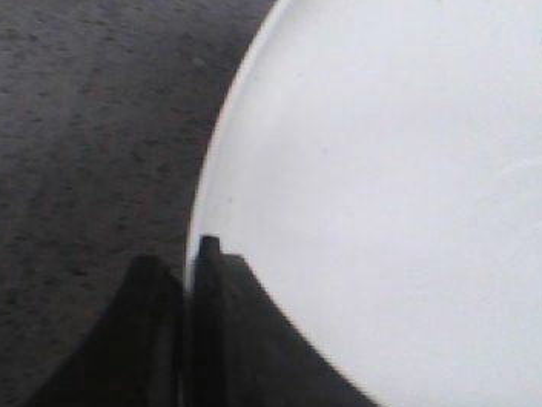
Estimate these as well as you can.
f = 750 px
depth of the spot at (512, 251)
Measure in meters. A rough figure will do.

0.18 meters.

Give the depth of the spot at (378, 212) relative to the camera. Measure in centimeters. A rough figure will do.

About 17 centimeters.

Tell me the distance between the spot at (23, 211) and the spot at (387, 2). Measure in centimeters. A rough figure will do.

They're about 16 centimeters apart.

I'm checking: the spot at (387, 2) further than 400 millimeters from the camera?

No

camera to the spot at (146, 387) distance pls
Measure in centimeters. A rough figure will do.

Roughly 8 centimeters.

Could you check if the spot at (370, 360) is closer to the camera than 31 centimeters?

Yes

